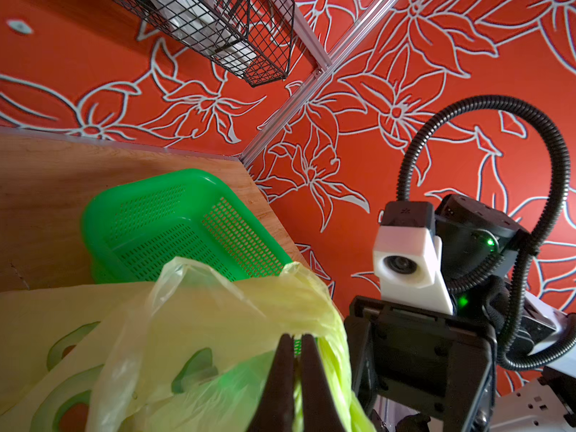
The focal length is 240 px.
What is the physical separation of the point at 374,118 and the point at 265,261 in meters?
0.487

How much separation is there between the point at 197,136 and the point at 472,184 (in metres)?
0.709

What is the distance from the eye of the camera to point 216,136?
0.686 meters

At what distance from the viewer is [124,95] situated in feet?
1.431

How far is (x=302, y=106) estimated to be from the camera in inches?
30.07

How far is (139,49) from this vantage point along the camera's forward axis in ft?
1.287

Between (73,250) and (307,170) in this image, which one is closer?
(73,250)

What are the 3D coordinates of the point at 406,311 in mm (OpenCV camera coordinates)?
(84, 62, 167)

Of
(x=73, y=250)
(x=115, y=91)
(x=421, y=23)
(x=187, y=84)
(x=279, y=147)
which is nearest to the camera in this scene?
(x=73, y=250)

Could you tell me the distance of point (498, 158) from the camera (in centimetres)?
55.0

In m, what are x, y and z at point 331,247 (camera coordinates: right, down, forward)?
(0.143, 0.093, 0.780)

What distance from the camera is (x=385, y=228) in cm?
14.5

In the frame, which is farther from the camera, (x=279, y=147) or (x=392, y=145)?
(x=279, y=147)

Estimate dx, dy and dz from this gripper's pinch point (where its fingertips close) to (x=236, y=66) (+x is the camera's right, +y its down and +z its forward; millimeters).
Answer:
(-77, -248, 248)

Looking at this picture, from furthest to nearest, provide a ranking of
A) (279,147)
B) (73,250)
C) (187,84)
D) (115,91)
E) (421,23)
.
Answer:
1. (279,147)
2. (421,23)
3. (187,84)
4. (115,91)
5. (73,250)

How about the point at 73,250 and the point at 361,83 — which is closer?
the point at 73,250

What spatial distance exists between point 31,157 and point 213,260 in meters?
0.294

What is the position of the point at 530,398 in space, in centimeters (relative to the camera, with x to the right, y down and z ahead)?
(32.0, 22.6, 30.9)

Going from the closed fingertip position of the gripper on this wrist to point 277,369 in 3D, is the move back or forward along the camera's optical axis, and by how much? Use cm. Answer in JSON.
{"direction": "back", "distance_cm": 2.1}

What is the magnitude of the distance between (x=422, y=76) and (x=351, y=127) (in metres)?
0.214

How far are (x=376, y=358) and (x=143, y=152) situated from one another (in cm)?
53.7

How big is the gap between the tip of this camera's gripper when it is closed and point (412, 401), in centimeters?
13.1

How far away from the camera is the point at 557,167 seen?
126 millimetres

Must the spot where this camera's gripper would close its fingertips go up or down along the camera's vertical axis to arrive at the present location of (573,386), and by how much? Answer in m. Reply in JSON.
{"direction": "down", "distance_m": 0.137}

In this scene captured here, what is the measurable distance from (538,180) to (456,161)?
0.552ft

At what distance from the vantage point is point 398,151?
0.656m

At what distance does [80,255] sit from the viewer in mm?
329
